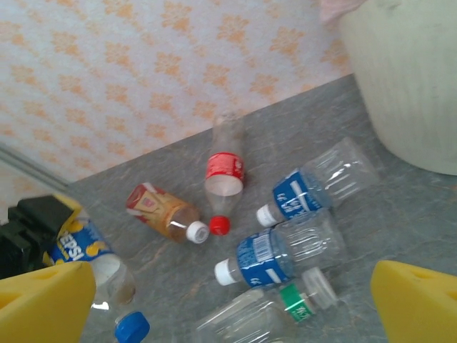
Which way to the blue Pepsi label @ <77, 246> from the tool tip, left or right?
Left
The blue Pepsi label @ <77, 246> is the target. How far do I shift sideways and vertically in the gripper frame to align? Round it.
18 cm to the left, 15 cm down
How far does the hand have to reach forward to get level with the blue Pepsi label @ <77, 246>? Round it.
~18 cm
